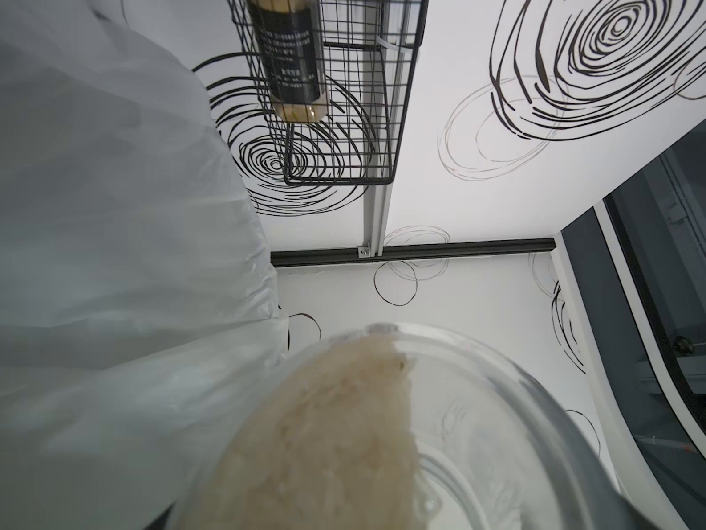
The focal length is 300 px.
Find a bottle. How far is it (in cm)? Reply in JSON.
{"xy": [284, 16], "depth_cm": 14.5}
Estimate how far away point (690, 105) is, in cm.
46.4
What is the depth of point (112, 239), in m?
0.16
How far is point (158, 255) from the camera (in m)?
0.19
